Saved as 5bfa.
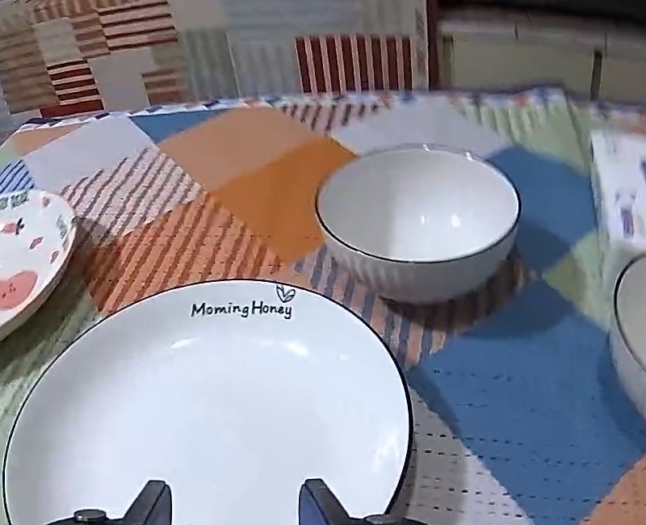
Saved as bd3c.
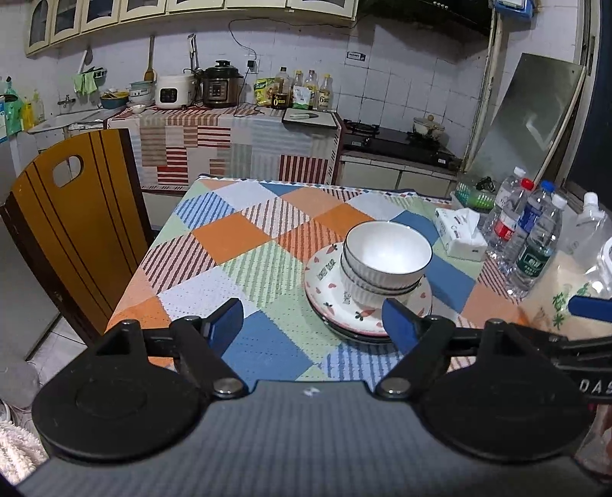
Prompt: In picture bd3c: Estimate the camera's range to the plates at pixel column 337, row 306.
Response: It's 401 mm away.

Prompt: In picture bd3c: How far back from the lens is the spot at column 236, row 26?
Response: About 1357 mm.

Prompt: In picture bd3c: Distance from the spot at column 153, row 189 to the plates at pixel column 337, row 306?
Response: Somewhere around 1504 mm.

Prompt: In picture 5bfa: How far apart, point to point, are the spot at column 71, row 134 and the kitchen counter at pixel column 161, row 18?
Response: Somewhere around 770 mm.

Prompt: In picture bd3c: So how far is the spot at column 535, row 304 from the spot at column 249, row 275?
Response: Roughly 518 mm in a straight line.

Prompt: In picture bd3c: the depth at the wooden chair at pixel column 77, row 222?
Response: Looks like 461 mm.

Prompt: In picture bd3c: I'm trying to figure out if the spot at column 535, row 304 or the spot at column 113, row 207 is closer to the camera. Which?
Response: The spot at column 535, row 304, by the look of it.

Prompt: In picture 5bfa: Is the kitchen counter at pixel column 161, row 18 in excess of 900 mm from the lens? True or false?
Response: True.

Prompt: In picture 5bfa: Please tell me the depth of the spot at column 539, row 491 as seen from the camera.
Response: Approximately 258 mm.

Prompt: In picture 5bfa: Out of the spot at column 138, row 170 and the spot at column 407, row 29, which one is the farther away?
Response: The spot at column 407, row 29 lies farther out.

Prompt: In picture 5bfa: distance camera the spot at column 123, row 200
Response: I'd estimate 492 mm.

